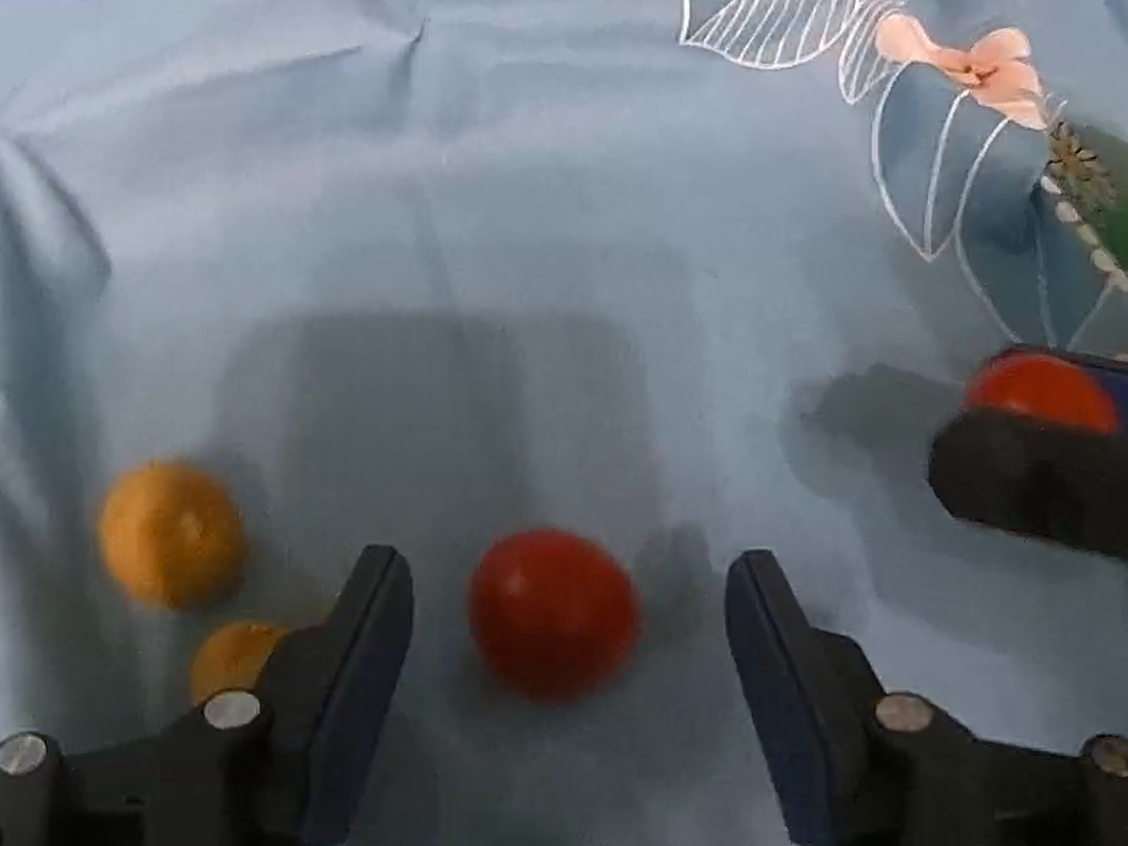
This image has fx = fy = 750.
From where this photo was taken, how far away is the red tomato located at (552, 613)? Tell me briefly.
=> About 11.7 cm from the camera.
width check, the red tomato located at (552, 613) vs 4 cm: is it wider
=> No.
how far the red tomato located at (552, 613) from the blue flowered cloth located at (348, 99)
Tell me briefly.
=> Roughly 13.2 cm.
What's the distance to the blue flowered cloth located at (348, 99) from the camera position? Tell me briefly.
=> Roughly 17.2 cm from the viewpoint.
